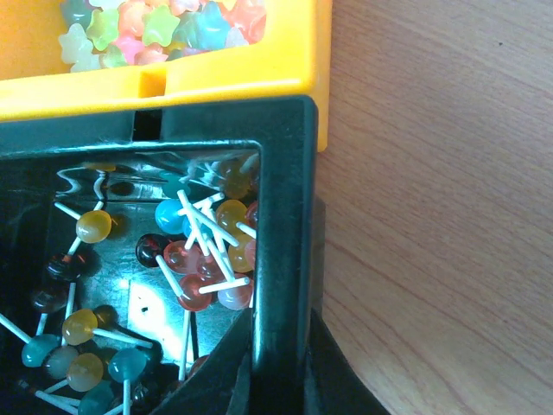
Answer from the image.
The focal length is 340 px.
> What distance separates the surface at (179, 256) from the camera? Measure in millimetres. Just the number.
135
> Which lies at a shorter distance from the camera: the surface at (357, 396) or the surface at (188, 88)?
surface at (357, 396)
> Where along the depth axis is the surface at (521, 39), counting from the camera? Measure in millimetres. Just the number.
123
> Tell me the distance from the viewpoint to the surface at (480, 53). Measure in millimetres. Just the number.
127
